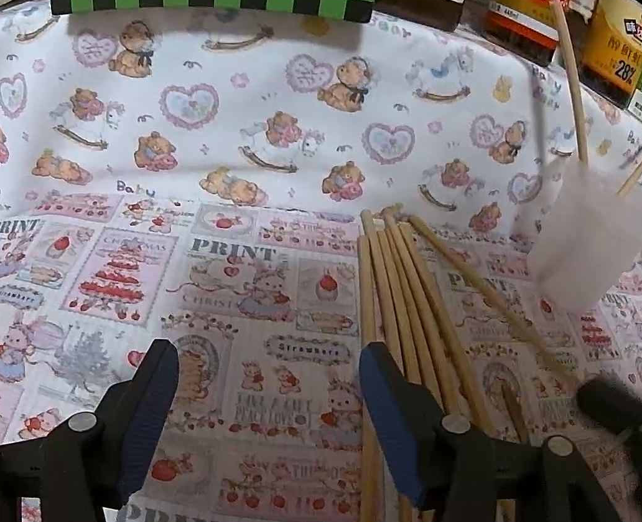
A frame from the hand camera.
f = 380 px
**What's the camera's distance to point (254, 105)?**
217 mm

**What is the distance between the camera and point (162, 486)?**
128 mm

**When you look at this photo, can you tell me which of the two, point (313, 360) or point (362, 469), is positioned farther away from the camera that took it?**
point (313, 360)

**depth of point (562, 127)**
242 mm

